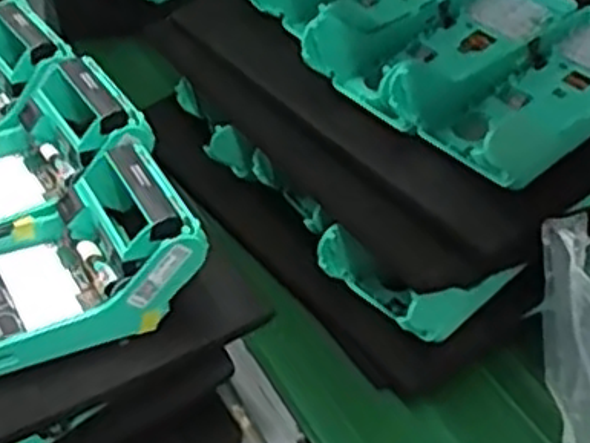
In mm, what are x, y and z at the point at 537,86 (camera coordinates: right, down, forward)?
(150, -84, 564)

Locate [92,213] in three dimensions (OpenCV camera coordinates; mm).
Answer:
(-101, -4, 441)

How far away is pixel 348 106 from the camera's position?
23.26 inches

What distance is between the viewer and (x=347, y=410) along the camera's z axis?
0.554 metres

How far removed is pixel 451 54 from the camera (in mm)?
606

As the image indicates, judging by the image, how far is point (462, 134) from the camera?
54.8cm

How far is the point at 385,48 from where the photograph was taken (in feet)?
1.950

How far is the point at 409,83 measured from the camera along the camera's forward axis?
511 millimetres

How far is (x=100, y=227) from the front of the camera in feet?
1.448

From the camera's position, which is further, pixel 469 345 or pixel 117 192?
pixel 469 345

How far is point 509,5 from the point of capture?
621mm

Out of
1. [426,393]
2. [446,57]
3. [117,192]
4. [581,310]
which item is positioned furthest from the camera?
[446,57]

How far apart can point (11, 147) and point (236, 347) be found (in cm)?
18.2

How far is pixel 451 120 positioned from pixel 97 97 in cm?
21.2

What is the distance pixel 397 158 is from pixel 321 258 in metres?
0.080

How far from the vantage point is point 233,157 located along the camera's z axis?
64.1 centimetres

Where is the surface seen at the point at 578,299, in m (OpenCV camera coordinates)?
(0.128, 0.036, 0.409)

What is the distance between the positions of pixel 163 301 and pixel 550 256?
0.609 feet

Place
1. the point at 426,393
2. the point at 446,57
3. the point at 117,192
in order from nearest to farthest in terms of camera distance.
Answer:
the point at 117,192 → the point at 426,393 → the point at 446,57

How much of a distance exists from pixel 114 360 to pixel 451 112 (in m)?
0.253

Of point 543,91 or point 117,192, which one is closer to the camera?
point 117,192

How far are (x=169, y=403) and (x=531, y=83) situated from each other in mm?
300

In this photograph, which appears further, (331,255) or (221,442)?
(331,255)
